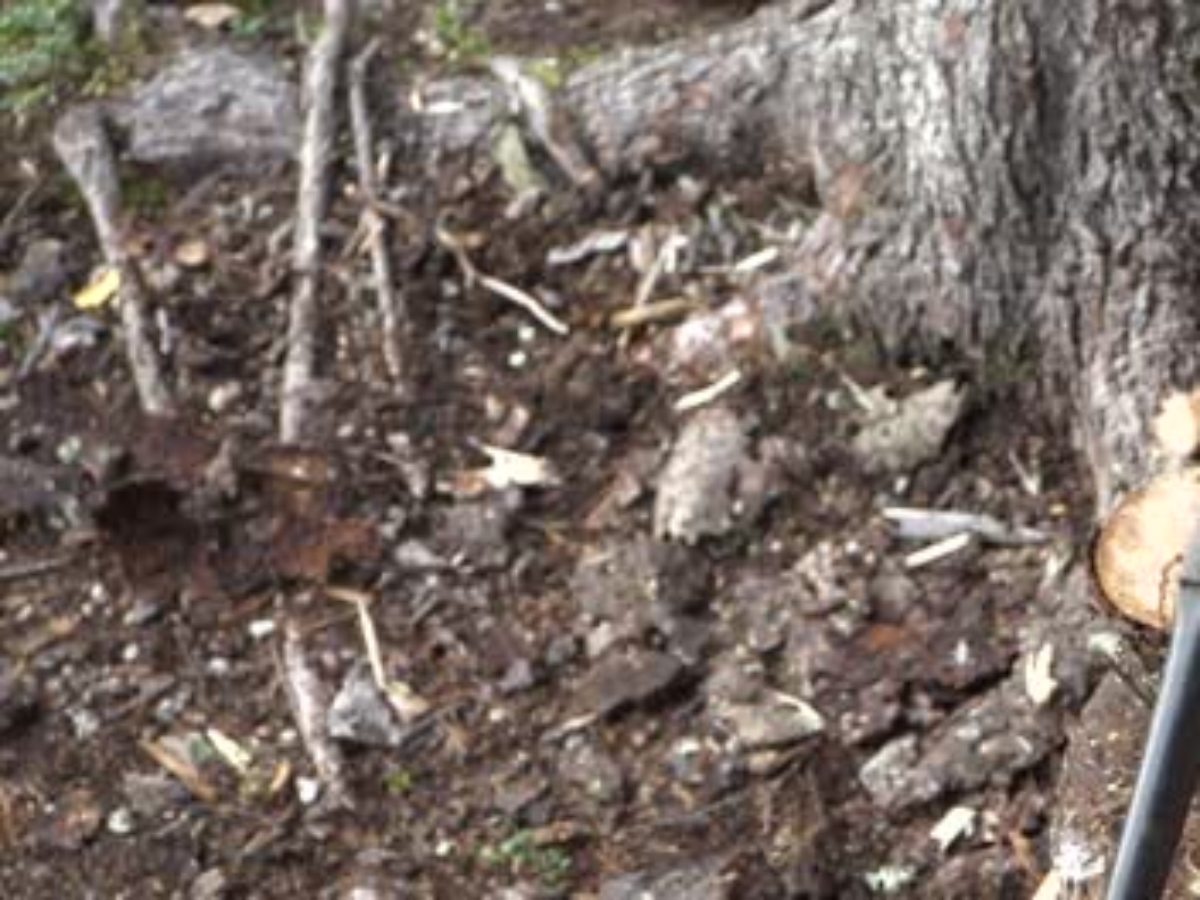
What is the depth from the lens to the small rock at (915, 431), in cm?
376.6
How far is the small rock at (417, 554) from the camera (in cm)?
380.9
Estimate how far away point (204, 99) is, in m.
4.469
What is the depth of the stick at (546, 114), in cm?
430.1
